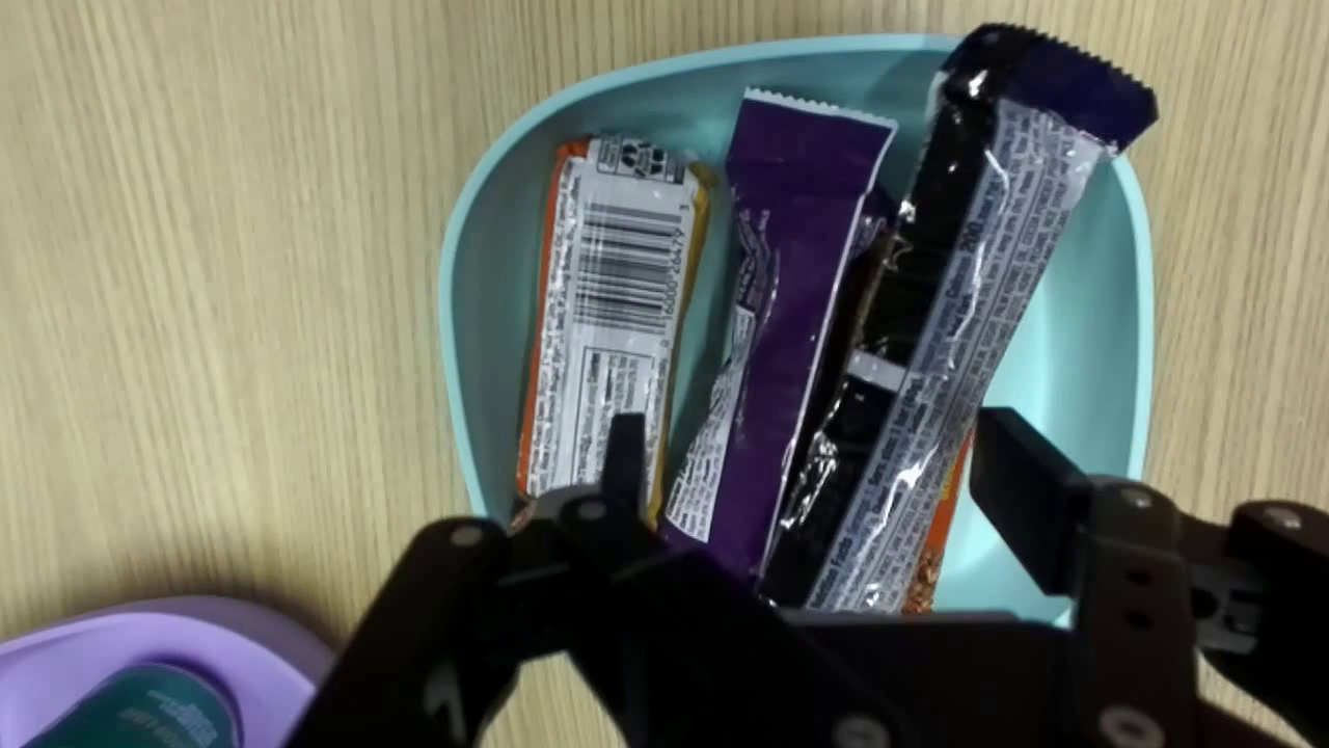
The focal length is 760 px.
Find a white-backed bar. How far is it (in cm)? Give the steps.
Location: (624, 282)
Edges: (539, 308), (677, 332)
Size in the image = √((677 − 539)² + (332 − 308)²) = 140 px
True size ≈ 3.7 cm
Distance = focal length × true size ÷ size in the image = 760 × 3.7 ÷ 140 = 20.1 cm
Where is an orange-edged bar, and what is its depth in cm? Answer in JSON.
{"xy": [943, 521], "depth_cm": 19.8}
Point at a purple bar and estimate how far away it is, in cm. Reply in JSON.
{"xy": [791, 269], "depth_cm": 18.5}
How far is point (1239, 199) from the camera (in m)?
0.212
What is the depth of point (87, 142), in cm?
22.9
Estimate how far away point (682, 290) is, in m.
0.199
